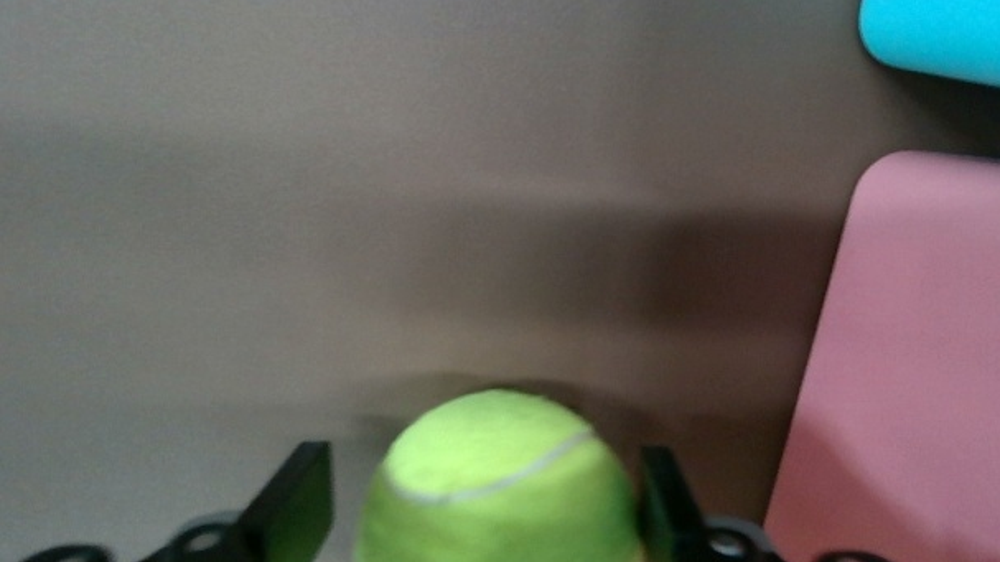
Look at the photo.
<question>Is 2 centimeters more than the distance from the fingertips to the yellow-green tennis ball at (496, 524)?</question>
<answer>no</answer>
